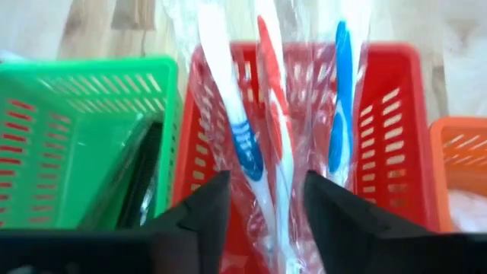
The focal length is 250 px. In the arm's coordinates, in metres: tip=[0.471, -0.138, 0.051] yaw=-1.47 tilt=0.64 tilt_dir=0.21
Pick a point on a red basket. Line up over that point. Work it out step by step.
Red basket: at (394, 171)
Spot straight below the gripper: (267, 183)
Offset right in the picture ~ 0.065 m
Offset up in the picture ~ 0.005 m
Picture right, in the arm's axes = (cos(yaw), sin(yaw)) = (cos(-1.47), sin(-1.47)) = (0.101, -0.995)
Picture up, in the arm's axes = (-sin(yaw), cos(yaw)) = (0.995, 0.101)
Move = offset right * picture right + offset up * picture up = 0.065 * (0.101, -0.995) + 0.005 * (0.995, 0.101) = (0.012, -0.064) m
New position = tip + move = (0.471, -0.138) + (0.012, -0.064) = (0.483, -0.202) m
Length of the move = sqrt(0.012**2 + (-0.064)**2) = 0.065 m
Lined up already (within 0.02 m)? 0.065 >= 0.02, so no
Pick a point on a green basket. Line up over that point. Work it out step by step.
Green basket: at (77, 106)
Spot straight below the gripper: (267, 183)
Offset right in the picture ~ -0.133 m
Offset up in the picture ~ 0.058 m
Picture right, in the arm's axes = (cos(yaw), sin(yaw)) = (cos(-1.47), sin(-1.47)) = (0.101, -0.995)
Picture up, in the arm's axes = (-sin(yaw), cos(yaw)) = (0.995, 0.101)
Move = offset right * picture right + offset up * picture up = -0.133 * (0.101, -0.995) + 0.058 * (0.995, 0.101) = (0.044, 0.138) m
New position = tip + move = (0.471, -0.138) + (0.044, 0.138) = (0.515, 0.000) m
Length of the move = sqrt(0.044**2 + 0.138**2) = 0.145 m
Lined up already (within 0.02 m)? 0.145 >= 0.02, so no
